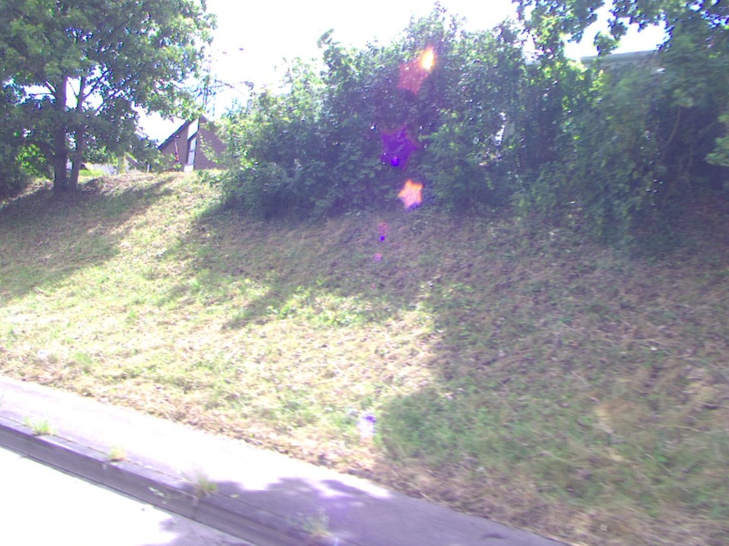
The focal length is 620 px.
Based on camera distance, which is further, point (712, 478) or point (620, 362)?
point (620, 362)

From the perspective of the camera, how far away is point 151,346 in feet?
28.3

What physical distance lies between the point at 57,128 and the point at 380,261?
1142 centimetres

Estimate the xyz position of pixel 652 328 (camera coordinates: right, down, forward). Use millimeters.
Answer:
(3424, 644, 7404)

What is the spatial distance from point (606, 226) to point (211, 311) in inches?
248

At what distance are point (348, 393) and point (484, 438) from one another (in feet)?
5.68

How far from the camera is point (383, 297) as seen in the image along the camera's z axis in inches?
372

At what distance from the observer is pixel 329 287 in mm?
10304

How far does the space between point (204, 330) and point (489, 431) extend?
4924mm

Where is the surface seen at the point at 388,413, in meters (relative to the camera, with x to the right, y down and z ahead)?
(0.25, 1.38, 6.25)

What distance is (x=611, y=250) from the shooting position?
9.55m

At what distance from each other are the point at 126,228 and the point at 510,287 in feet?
35.3

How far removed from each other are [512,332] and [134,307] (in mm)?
6311

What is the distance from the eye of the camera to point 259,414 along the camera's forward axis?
655cm

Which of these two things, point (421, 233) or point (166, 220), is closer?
point (421, 233)

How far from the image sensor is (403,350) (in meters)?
7.86

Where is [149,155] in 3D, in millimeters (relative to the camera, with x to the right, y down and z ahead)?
(-6378, -3316, 18771)

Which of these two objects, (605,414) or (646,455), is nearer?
(646,455)

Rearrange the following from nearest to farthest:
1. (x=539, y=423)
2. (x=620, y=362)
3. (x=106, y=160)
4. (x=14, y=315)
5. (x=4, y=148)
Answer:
(x=539, y=423), (x=620, y=362), (x=14, y=315), (x=4, y=148), (x=106, y=160)

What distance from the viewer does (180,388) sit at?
289 inches

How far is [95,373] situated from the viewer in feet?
26.0

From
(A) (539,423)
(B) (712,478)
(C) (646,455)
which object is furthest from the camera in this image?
(A) (539,423)

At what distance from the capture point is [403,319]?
8668 millimetres
